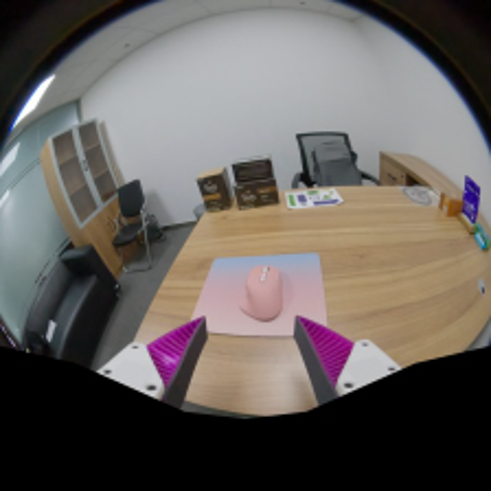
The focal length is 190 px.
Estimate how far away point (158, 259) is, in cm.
188.2
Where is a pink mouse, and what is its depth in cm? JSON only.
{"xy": [264, 299], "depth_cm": 32.2}
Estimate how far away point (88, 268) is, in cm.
119.7
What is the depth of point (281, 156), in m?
1.670
